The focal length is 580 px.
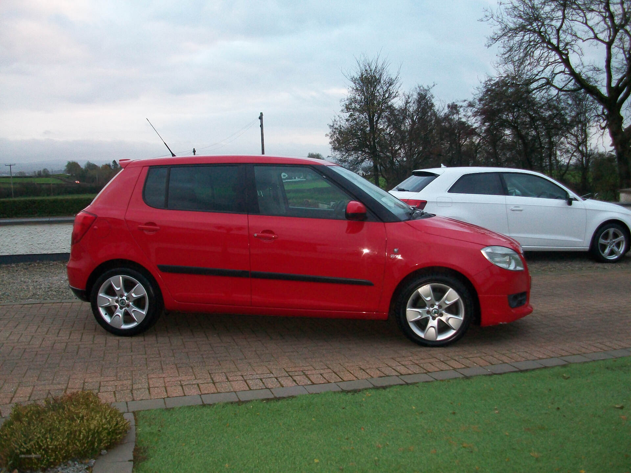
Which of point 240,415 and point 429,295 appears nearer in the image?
point 240,415

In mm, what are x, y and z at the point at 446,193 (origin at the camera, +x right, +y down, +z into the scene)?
(2145, -706, 9531)

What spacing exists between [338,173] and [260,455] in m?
2.94

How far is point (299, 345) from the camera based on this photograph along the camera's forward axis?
543 centimetres

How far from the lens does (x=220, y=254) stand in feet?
17.4

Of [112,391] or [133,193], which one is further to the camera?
[133,193]

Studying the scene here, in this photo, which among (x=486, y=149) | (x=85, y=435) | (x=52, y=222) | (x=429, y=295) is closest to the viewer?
(x=85, y=435)

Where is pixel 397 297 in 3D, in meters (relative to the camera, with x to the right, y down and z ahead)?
(0.75, 0.55, 5.30)

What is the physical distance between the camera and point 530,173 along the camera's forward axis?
998 cm

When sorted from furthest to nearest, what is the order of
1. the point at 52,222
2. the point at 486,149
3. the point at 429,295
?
the point at 486,149 → the point at 52,222 → the point at 429,295

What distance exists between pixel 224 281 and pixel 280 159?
126cm

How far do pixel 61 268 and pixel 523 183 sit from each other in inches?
310

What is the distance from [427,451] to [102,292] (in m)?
3.52

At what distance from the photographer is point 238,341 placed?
5.56 m

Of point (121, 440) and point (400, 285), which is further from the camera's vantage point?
point (400, 285)

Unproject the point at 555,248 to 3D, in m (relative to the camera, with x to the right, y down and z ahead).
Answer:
(4.06, 0.21, 9.86)

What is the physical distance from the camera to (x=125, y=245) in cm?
543

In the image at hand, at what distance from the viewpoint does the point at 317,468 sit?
10.1ft

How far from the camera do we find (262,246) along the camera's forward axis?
5.25 m

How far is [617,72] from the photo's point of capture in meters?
28.2

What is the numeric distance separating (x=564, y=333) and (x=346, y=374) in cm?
254

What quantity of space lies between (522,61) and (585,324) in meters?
25.5

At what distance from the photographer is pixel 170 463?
10.2ft
